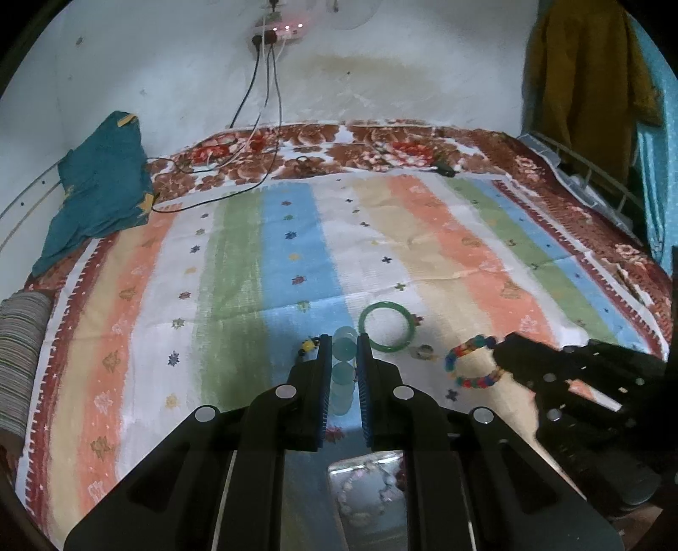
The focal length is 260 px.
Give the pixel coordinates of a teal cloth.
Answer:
(102,191)

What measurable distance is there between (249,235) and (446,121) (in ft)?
3.086

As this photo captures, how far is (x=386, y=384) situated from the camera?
84mm

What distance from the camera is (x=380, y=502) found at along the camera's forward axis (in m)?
0.177

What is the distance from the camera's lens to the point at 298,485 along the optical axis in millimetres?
191

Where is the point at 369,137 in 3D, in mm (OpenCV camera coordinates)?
(87, -479, 783)

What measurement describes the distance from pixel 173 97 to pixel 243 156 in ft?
1.266

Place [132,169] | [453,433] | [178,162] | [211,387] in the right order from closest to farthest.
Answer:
[453,433], [211,387], [132,169], [178,162]

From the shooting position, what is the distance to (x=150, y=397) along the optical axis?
0.233 meters

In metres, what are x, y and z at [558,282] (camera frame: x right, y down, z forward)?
(0.446, 0.005, 0.406)

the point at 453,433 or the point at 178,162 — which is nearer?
the point at 453,433

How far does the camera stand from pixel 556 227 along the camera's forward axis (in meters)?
0.570

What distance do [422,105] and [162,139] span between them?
1.003m

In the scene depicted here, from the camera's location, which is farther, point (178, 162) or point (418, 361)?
point (178, 162)

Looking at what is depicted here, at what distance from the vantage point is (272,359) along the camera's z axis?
0.295 m

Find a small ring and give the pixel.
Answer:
(424, 351)

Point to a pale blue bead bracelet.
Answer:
[343,373]

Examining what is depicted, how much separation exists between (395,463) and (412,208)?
493 mm

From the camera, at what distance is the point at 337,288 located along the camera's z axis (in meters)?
0.377

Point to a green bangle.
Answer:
(386, 324)

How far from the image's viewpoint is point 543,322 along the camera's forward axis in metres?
0.334
